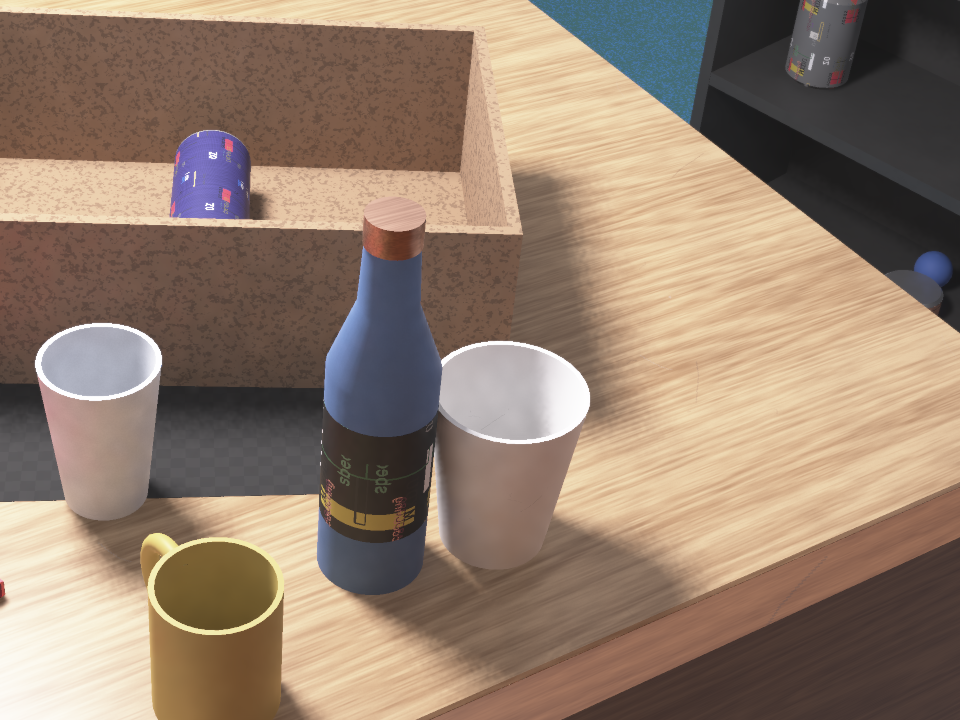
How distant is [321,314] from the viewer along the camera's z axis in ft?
3.451

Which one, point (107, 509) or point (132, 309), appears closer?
point (107, 509)

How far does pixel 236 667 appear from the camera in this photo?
831mm

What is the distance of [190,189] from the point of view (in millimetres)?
1154

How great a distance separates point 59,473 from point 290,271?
178mm

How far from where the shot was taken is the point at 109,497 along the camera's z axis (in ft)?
3.170

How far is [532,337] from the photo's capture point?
45.25 inches

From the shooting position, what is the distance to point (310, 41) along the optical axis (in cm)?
121.7

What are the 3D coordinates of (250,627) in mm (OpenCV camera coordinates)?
(-108, 126, 818)

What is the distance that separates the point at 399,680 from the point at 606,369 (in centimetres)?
30.2

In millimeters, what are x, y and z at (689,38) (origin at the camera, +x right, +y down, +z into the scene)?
(417, -640, 3455)

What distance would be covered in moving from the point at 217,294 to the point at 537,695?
0.525m

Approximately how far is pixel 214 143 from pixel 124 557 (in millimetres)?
351

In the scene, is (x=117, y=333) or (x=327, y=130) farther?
(x=327, y=130)

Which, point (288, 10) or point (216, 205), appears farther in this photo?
point (288, 10)

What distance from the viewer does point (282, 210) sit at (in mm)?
1234

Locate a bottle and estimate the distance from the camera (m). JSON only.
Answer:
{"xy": [380, 414], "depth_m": 0.873}

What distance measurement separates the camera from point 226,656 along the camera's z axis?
0.823 meters
